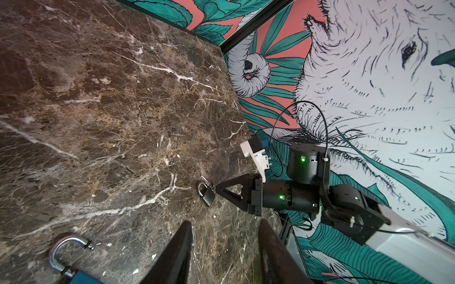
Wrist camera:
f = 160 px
### From the camera's view, would pushing the keyed padlock at x=206, y=192 on its right side make it slide toward the blue padlock at x=62, y=269?
A) no
B) yes
B)

### Suppose the keyed padlock at x=206, y=192 is pushed on its left side, camera view. Does it slide toward the blue padlock at x=62, y=269?
A) no
B) yes
A)

### In a y-up frame laid over the photo, is the y component of the offset vector from the blue padlock at x=62, y=269 toward the keyed padlock at x=206, y=192 positive or negative?
A) negative
B) positive
B)

### Would a line sliding down from the top of the photo reach the keyed padlock at x=206, y=192 before the blue padlock at x=62, y=269?
A) no
B) yes
B)

### If a photographer sorted just the keyed padlock at x=206, y=192 and the blue padlock at x=62, y=269 into near and far layers, would the keyed padlock at x=206, y=192 go in the background or the foreground?
A) the background
B) the foreground
A)

